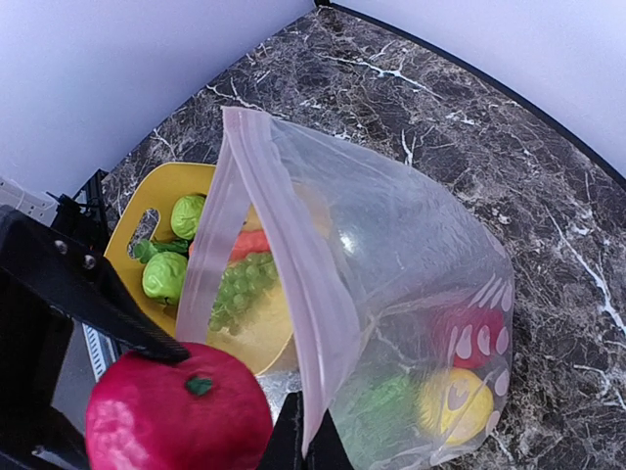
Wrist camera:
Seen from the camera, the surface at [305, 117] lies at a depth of 0.537 meters.
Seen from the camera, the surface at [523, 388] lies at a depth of 0.277 meters.
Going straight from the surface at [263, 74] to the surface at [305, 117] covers 0.188 meters.
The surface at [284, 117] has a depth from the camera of 0.558 meters.
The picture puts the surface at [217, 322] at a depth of 0.415 meters.
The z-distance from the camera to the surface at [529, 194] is 0.353 meters.
